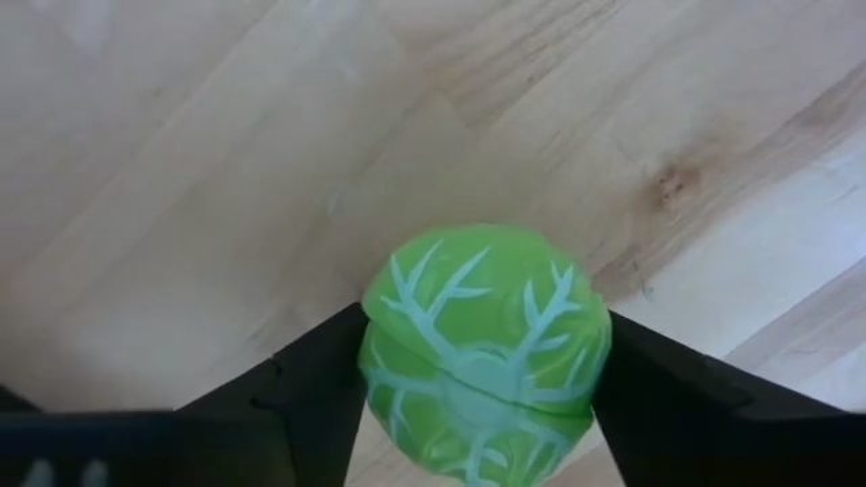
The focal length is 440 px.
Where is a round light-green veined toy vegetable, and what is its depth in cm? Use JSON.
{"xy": [485, 349], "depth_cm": 7.8}
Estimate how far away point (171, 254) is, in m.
0.10
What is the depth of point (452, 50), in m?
0.09
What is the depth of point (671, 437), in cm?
6.9
